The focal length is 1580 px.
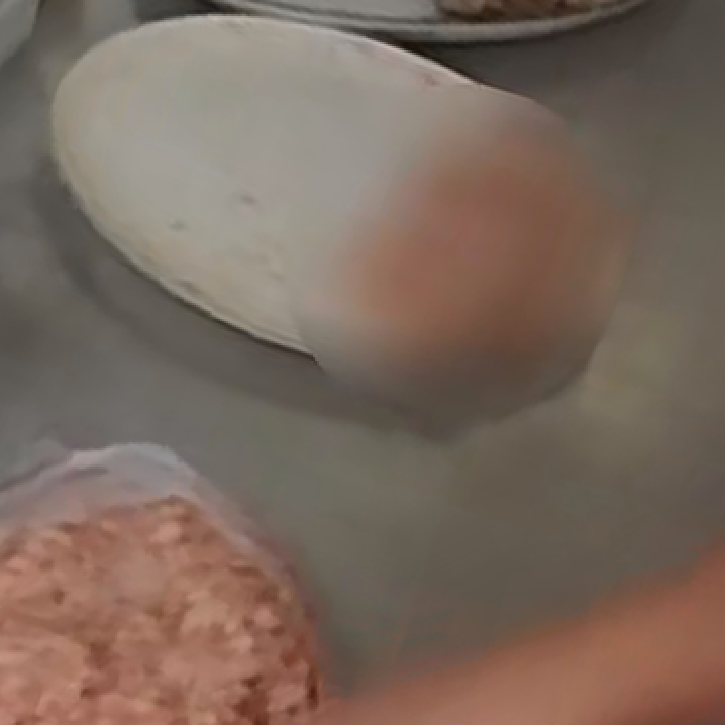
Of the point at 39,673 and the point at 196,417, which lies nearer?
the point at 39,673

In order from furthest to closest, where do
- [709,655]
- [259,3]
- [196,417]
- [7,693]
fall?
1. [259,3]
2. [196,417]
3. [7,693]
4. [709,655]

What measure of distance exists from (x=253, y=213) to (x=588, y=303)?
0.171 metres

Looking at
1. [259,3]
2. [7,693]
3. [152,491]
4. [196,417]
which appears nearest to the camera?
[7,693]

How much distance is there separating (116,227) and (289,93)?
122 mm

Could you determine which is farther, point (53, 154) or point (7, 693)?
point (53, 154)

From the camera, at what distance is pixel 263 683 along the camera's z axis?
60.5 centimetres

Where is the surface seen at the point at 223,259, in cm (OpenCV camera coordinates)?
(-6.9, -5.1, 78.1)

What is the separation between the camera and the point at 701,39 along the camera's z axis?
34.37 inches

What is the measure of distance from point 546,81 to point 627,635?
17.11 inches

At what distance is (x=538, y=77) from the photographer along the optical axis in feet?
2.752

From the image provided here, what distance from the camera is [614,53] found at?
84.8 centimetres

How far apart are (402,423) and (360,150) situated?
0.152 metres

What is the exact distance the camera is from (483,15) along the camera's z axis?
841 millimetres

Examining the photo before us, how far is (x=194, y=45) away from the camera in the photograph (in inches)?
32.99

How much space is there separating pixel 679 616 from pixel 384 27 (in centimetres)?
45.6

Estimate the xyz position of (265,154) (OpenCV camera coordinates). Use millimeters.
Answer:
(-50, -106, 815)

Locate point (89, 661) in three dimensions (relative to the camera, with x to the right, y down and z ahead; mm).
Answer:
(-103, 114, 592)

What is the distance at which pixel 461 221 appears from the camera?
0.798 m

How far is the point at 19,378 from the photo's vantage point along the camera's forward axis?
2.497 feet

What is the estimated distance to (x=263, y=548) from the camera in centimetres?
65.9

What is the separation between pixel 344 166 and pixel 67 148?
0.141 m

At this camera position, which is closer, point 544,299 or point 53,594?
point 53,594
